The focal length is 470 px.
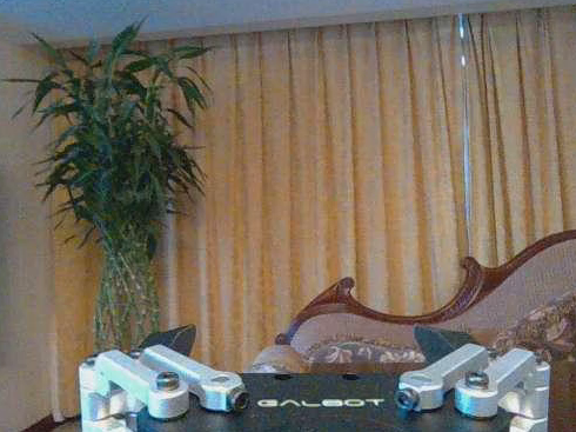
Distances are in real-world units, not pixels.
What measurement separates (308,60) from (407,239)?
120.9 cm

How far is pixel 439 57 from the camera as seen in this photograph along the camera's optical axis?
106.43 inches

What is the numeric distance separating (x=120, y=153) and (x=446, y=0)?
182.3cm

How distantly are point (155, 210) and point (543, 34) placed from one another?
2381 mm

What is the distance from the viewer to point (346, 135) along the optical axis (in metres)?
2.73

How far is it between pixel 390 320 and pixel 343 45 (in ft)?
5.36

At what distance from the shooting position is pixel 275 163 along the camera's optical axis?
276.8cm

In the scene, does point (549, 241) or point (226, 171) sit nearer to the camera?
point (549, 241)

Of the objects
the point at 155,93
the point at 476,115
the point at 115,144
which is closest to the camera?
the point at 115,144

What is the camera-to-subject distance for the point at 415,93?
270.9cm

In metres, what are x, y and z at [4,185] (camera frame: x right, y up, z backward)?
(-1.544, 0.166, -2.487)

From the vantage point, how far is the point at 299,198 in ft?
8.99

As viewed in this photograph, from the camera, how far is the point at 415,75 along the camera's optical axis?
8.904 feet

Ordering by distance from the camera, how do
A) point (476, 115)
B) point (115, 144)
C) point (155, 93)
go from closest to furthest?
point (115, 144)
point (155, 93)
point (476, 115)

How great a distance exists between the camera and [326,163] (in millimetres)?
2735

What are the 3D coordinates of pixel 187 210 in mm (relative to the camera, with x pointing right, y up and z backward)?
(-609, 35, -2804)

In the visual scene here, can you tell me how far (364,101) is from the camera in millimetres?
2731

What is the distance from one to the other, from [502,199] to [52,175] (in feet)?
7.70

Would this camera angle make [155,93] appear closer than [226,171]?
Yes

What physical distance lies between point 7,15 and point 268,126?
1.47 meters

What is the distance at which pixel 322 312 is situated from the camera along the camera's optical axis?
2154 millimetres

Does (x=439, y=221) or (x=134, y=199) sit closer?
(x=134, y=199)

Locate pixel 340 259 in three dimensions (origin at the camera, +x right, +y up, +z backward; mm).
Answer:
(304, -254, -2694)
